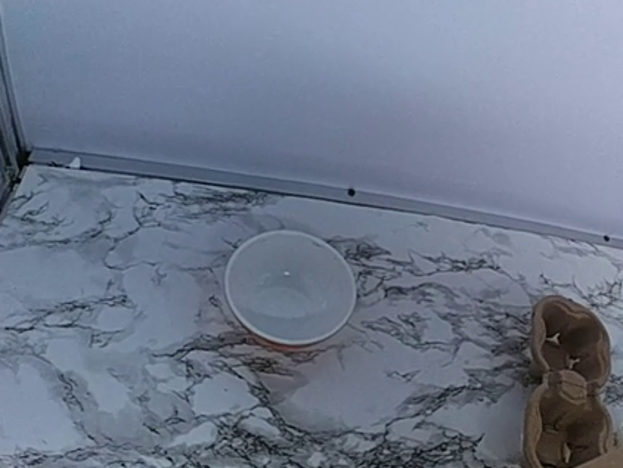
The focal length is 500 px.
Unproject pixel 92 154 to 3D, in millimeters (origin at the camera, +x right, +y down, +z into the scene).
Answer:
(-275, -99, 579)

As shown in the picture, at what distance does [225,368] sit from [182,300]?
0.081 metres

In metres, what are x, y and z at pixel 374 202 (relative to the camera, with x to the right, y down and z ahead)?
(0.077, -0.038, 0.612)

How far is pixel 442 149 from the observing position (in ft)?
1.877

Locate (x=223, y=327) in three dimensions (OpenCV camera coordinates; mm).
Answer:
(-84, 86, 460)

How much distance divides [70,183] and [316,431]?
38.0cm

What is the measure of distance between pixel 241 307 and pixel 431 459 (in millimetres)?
220

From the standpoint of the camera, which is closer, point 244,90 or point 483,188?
point 244,90

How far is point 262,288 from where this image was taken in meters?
0.464

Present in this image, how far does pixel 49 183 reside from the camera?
0.521 metres

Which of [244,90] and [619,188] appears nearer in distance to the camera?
[244,90]

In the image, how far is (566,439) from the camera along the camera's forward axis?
17.08 inches

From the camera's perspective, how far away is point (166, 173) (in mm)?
569

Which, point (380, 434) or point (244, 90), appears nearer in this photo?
point (380, 434)

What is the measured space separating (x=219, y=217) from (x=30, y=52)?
0.286 metres

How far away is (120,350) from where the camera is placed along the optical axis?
42.4 cm

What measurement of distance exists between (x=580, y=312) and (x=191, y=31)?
0.511 metres

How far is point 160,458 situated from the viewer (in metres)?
0.372

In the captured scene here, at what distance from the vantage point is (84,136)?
56.2 cm

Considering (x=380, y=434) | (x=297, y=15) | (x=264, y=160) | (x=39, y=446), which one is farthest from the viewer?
(x=264, y=160)

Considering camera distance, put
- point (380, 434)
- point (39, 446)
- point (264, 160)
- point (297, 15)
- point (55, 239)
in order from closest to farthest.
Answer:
1. point (39, 446)
2. point (380, 434)
3. point (297, 15)
4. point (55, 239)
5. point (264, 160)

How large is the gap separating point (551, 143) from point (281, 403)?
433 mm

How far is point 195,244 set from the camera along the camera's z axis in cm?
51.1
